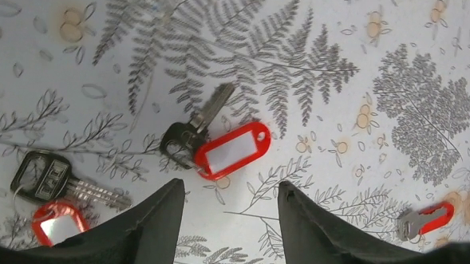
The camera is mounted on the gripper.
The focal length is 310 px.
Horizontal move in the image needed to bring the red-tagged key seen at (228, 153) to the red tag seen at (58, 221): left.
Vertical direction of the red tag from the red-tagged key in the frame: down
